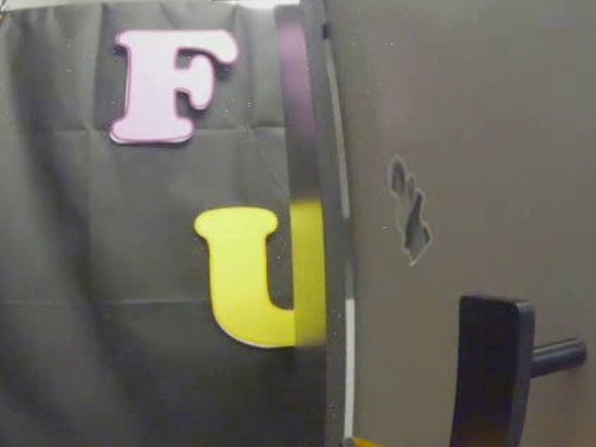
is the spot at (109, 270) further away than 2 m from cam
=> No.
From where this photo was taken, how far away is the spot at (37, 100)? Tell me briefly.
=> 0.847 m.
Depth of the spot at (92, 427) from the viewer? Tell me briefly.
=> About 0.767 m from the camera.
Give me the range from the camera to the spot at (278, 198). Tell me briefly.
=> Its depth is about 0.967 m.
What is the true 3D distance from the spot at (278, 198) to the spot at (109, 270)? Tell me briefly.
=> Somewhere around 0.396 m.
Distance of the spot at (106, 51) from the lens? Tell me briefly.
=> 0.919 m or so.
Distance of the spot at (199, 278) from the lens? Tell me briefly.
=> I'd say 0.890 m.
Estimate the distance between the camera and the spot at (261, 126). Tell me briefly.
=> 0.990 m or so.
